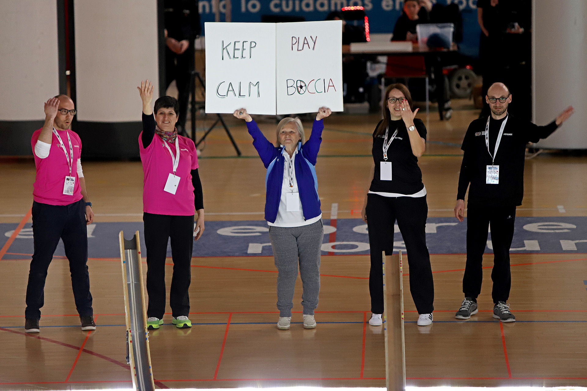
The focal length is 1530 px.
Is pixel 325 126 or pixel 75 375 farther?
pixel 325 126

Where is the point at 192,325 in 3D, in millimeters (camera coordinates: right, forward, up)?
(-737, 11211, -950)

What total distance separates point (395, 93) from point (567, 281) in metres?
3.23

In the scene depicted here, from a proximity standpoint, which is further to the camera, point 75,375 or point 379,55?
point 379,55

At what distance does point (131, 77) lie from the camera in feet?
87.2

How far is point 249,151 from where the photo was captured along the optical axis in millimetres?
29547

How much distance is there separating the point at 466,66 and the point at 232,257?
28492mm

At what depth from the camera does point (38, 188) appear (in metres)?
10.7

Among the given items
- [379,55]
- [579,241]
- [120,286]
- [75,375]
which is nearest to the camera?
[75,375]

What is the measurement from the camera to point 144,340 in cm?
693

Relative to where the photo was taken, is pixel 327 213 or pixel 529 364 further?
pixel 327 213

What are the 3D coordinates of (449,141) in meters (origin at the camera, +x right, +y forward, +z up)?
(3.06, 30.06, 1.07)

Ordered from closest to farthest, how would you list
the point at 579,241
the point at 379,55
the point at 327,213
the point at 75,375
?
the point at 75,375 < the point at 579,241 < the point at 327,213 < the point at 379,55

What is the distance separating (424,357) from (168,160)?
2364 mm

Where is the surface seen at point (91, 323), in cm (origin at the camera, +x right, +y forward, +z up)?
(-145, 1104, -92)

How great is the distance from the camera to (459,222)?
17.7m

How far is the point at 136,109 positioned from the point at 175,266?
16.2 meters

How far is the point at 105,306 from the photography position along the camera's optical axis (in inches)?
480

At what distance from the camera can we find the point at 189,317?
1159cm

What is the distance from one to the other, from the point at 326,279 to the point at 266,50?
3.80 m

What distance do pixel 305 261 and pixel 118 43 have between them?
16206 millimetres

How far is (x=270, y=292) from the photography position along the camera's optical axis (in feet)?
42.2

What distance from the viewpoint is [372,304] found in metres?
11.0
